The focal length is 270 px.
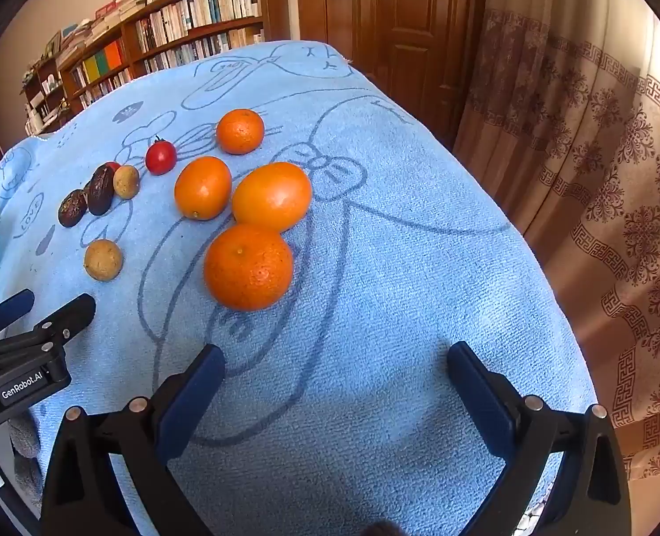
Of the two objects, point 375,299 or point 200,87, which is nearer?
point 375,299

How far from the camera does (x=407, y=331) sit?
0.111 meters

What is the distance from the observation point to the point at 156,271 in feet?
0.440

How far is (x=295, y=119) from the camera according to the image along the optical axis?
0.221m

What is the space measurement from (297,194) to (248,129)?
0.095 metres

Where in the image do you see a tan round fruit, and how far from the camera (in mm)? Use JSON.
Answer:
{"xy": [102, 260], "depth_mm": 120}

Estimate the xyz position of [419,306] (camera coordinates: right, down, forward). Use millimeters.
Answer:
(40, 17, 117)

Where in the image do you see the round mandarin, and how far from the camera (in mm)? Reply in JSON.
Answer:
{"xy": [248, 267], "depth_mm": 101}

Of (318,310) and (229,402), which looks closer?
(229,402)

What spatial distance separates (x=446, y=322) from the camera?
4.42 inches

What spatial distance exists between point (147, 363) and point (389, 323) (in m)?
0.117

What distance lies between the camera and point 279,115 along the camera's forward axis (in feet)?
0.753

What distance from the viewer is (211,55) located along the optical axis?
888 mm

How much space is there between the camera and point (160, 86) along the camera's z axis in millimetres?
347

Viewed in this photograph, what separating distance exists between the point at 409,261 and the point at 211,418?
0.115 meters

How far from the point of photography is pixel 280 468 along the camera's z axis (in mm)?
79

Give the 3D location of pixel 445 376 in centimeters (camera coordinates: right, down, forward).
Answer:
(4.7, 4.5, 9.9)

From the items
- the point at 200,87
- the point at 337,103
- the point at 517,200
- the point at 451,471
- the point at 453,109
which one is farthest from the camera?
the point at 453,109

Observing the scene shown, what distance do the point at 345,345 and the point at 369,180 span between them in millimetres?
106

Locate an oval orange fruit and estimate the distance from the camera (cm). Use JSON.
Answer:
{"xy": [272, 196], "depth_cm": 12.5}
